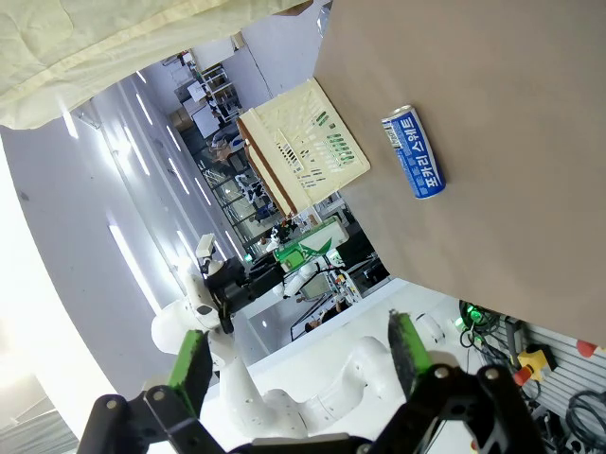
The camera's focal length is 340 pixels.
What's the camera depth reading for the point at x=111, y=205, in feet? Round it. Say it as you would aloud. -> Eleven feet.
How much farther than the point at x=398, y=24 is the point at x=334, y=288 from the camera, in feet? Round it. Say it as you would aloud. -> Eleven feet.
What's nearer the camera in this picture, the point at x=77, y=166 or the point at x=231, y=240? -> The point at x=77, y=166.
